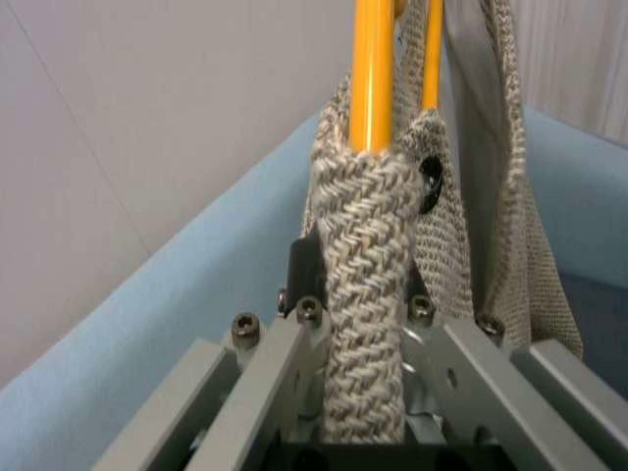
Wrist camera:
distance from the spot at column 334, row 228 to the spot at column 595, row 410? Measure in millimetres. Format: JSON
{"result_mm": 70}
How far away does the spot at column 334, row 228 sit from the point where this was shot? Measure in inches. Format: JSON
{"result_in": 4.1}
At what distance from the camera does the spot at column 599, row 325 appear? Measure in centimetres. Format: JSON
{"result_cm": 52.7}
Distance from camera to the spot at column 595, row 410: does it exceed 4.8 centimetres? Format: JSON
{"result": true}
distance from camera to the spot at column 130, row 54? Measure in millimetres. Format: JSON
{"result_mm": 456}
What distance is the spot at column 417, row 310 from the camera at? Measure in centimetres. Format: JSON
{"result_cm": 10.0}
